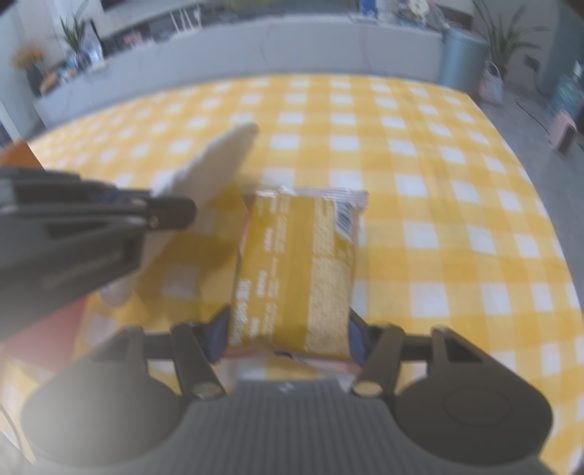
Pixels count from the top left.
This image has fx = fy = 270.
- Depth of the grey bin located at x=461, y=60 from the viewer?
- 90.5cm.
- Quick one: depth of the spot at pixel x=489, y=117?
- 101.3cm.
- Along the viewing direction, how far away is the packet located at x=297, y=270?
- 12.6cm.
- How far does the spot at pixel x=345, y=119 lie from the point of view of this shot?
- 29.3cm.
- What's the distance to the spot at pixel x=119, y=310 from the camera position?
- 18.6cm.
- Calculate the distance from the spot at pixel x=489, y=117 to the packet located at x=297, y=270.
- 152.3cm.
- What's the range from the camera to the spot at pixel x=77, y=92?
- 133.2cm.
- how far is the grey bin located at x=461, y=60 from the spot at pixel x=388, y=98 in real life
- 116.5cm.
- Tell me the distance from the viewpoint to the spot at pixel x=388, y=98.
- 32.4cm.
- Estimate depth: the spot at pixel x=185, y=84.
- 135.0cm.
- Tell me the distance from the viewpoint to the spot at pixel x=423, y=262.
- 18.9cm.
